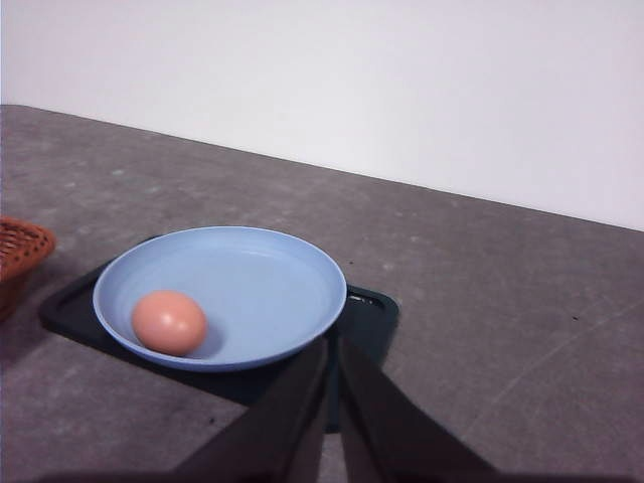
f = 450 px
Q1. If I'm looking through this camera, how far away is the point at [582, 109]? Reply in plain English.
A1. The depth of the point at [582, 109] is 63.1 cm.

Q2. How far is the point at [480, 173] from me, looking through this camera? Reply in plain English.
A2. The camera is separated from the point at [480, 173] by 70.5 cm.

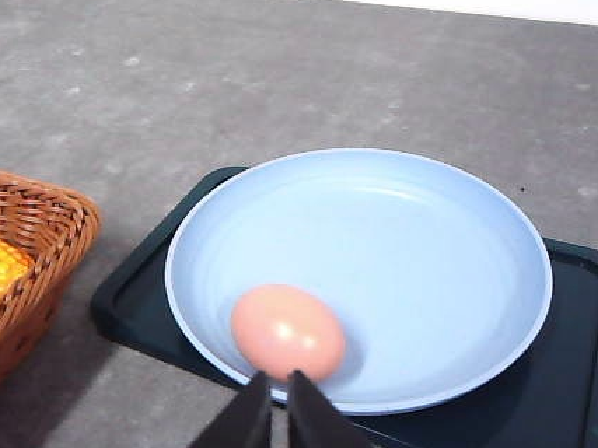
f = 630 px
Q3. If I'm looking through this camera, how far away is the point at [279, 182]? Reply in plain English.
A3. The depth of the point at [279, 182] is 40.2 cm.

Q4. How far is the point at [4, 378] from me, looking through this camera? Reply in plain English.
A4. The camera is separated from the point at [4, 378] by 31.2 cm.

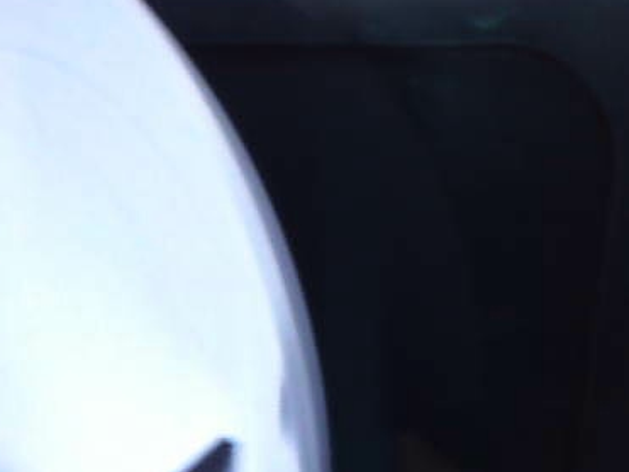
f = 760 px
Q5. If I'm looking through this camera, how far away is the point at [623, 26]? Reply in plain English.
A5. The depth of the point at [623, 26] is 9.9 cm.

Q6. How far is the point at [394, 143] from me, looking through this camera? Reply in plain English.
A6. The camera is separated from the point at [394, 143] by 12.0 cm.

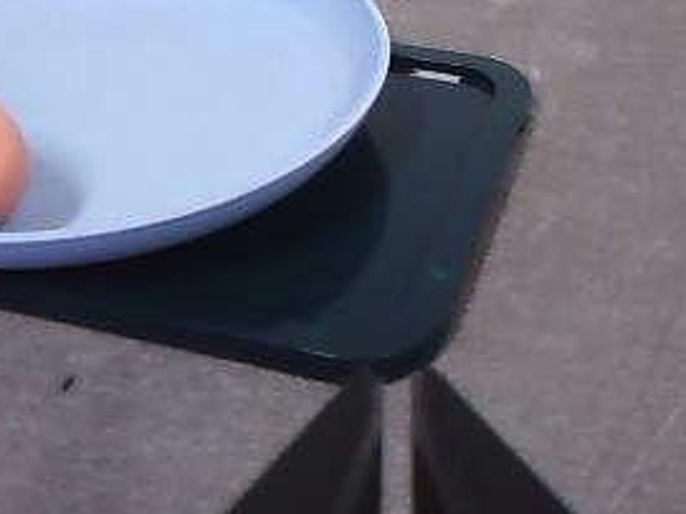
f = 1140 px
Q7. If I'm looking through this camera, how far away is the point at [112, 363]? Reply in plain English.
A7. The depth of the point at [112, 363] is 30.1 cm.

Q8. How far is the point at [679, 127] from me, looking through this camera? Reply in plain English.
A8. The camera is separated from the point at [679, 127] by 38.9 cm.

